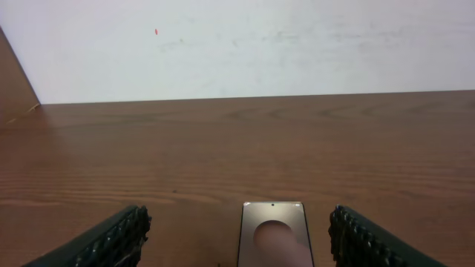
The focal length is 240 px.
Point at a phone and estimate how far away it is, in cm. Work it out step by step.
Position in the image: (274, 239)
Edge pixels: (240, 234), (308, 234)
Span in pixels = 308 - 240 = 68 px
Physical span ≈ 7.4 cm
Distance = focal length × physical span / span in pixels = 240 × 7.4 / 68 = 26.1 cm
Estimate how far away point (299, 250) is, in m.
0.248
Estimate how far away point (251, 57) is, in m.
0.565
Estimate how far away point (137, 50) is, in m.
0.560
